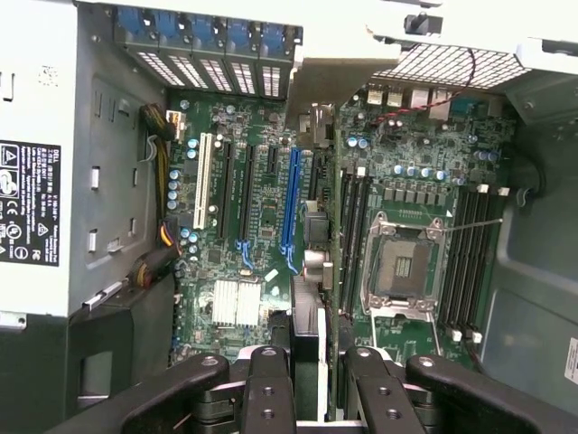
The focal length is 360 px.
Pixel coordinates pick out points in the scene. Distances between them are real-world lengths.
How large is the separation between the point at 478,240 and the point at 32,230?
35.9 centimetres

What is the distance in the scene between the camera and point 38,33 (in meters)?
0.176

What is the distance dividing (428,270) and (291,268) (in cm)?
13.6

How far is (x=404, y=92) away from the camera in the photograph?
12.33 inches

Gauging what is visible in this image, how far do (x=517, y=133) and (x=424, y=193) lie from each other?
4.10 inches

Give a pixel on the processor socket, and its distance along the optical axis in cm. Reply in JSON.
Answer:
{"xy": [406, 262], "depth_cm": 34.6}

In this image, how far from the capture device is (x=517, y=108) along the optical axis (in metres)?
0.284

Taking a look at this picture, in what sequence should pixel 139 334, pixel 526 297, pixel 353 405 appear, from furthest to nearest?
1. pixel 526 297
2. pixel 139 334
3. pixel 353 405

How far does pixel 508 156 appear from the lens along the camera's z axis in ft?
1.111

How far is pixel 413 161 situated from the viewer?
0.336 metres

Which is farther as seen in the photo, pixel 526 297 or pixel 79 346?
pixel 526 297

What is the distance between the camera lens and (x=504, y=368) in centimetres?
32.4

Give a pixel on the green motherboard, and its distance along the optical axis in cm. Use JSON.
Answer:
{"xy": [411, 172], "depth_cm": 33.1}

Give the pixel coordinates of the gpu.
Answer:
[309, 244]

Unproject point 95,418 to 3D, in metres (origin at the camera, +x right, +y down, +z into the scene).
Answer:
(-0.042, 0.043, 0.076)

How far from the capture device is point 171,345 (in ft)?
1.111

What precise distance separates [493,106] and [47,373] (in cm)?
38.3

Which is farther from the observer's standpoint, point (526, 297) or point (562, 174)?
point (526, 297)

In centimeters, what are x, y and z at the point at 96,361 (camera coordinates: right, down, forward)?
(-11.6, 8.5, 21.3)

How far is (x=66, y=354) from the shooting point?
0.645 feet
